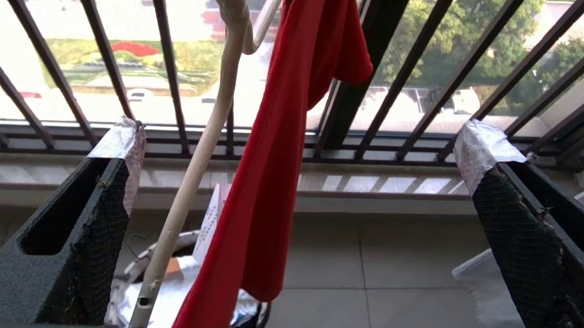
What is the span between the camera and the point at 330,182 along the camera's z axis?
1.175m

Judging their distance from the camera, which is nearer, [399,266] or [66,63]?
[66,63]

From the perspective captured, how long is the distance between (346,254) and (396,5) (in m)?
0.863

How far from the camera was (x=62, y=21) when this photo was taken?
0.800m

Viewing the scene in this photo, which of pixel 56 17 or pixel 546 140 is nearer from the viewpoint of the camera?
pixel 56 17

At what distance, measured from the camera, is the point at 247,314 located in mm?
951

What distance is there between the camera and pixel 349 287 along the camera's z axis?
1341 millimetres

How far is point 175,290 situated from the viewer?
954 millimetres

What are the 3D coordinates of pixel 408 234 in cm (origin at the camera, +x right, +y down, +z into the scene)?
(39.8, 23.6, 141.2)

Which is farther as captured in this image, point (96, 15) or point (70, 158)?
point (70, 158)

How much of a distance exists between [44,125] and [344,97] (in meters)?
0.834

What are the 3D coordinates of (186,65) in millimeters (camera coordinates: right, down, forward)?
(-239, -227, 911)

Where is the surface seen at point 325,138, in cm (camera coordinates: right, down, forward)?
(9.5, -7.1, 111.2)

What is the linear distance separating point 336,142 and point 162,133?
1.607 ft

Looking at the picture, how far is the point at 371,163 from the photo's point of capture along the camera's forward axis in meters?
1.174

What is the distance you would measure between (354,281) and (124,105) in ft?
2.913

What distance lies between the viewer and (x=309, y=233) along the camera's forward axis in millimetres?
1378

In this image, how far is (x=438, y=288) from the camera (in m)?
1.367

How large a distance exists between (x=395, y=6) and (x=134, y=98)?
0.679 m

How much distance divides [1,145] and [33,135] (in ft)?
0.295

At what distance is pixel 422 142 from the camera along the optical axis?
1.176 metres
